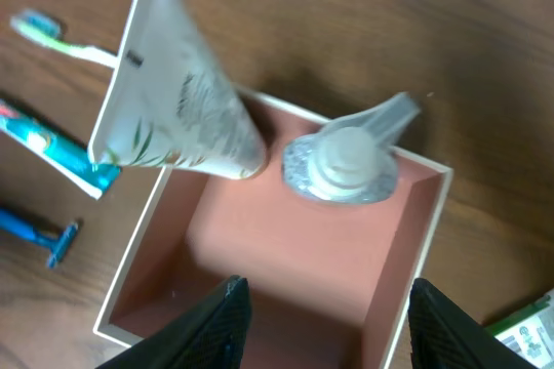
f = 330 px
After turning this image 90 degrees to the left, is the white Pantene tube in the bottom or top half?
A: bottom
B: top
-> A: bottom
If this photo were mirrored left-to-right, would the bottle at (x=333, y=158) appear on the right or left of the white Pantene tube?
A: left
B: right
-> A: left
